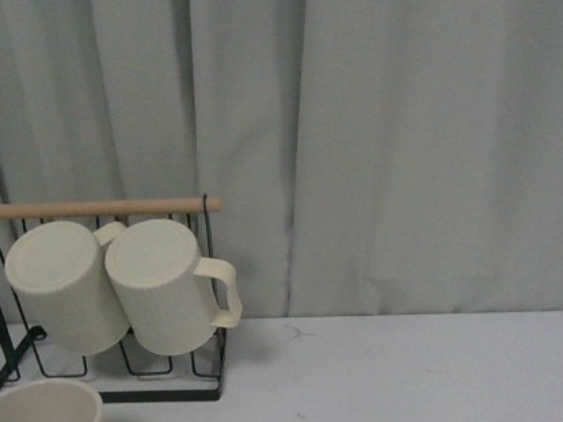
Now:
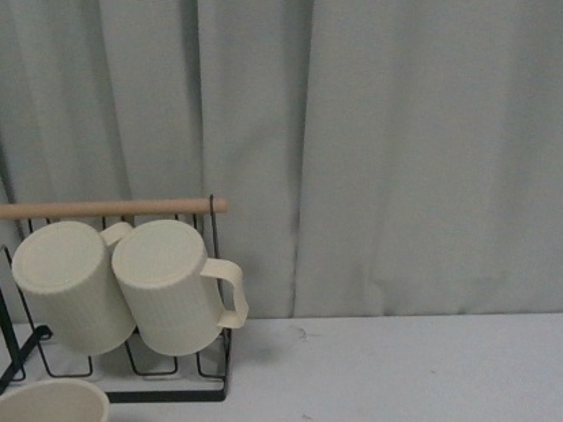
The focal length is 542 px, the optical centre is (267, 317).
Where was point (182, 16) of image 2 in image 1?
[174, 16]
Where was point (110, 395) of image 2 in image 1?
[104, 395]
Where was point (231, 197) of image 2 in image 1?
[224, 196]
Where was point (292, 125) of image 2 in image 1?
[285, 124]
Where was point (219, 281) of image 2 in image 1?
[212, 280]
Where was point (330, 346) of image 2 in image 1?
[325, 345]
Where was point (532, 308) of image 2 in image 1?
[527, 307]
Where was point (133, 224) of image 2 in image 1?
[127, 224]
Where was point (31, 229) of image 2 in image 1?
[25, 230]
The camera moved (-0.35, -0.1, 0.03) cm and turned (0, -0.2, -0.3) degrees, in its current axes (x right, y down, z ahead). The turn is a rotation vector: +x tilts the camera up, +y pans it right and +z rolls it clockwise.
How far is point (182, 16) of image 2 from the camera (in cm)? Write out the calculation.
In image 1: (174, 16)
Lens distortion: small
With the camera's turn undone = (174, 16) rotated by (0, 0.2, 0.3) degrees = (178, 16)
Parallax in x = 178 - 182 = -4 px, too small to triangulate
Estimated depth ~ 44.0 cm
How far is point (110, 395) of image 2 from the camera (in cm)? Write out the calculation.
In image 1: (104, 395)
Lens distortion: small
With the camera's turn undone = (104, 395) rotated by (0, 0.2, 0.3) degrees = (106, 394)
Parallax in x = 106 - 110 = -4 px, too small to triangulate
Estimated depth ~ 51.6 cm
